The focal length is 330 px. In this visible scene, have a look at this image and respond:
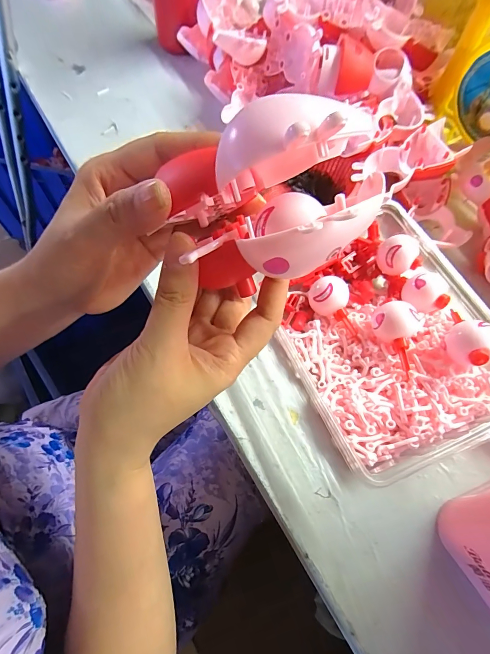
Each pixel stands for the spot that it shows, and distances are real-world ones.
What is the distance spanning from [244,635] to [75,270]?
0.95 metres

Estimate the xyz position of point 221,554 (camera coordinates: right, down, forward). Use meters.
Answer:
(-0.025, 0.237, 0.298)

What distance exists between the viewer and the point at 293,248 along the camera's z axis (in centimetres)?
13.3

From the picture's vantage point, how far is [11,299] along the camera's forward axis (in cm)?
22.1

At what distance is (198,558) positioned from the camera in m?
0.29

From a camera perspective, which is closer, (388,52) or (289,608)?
(388,52)

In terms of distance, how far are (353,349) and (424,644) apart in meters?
0.21

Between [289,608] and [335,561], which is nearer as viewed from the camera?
[335,561]

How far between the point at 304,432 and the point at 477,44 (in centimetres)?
43.4

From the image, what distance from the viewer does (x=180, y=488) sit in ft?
1.00

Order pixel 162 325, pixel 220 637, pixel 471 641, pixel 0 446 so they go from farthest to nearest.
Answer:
pixel 220 637, pixel 0 446, pixel 471 641, pixel 162 325

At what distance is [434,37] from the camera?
1.394 ft

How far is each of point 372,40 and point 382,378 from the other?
36.6 centimetres

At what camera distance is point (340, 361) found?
28.3 centimetres

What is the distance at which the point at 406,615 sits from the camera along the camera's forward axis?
0.20m

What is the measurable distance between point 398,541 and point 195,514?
179 mm

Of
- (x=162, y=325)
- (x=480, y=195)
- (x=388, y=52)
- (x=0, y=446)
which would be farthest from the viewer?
(x=388, y=52)

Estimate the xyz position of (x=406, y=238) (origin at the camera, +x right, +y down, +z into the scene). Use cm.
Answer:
(14.1, -6.8, 30.8)

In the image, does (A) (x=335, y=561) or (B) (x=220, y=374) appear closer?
(B) (x=220, y=374)

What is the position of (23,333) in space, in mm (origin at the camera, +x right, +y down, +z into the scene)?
(-167, 11, 245)

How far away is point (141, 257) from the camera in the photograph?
23.8 centimetres

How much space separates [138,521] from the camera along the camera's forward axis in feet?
0.59

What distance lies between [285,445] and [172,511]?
0.471 ft
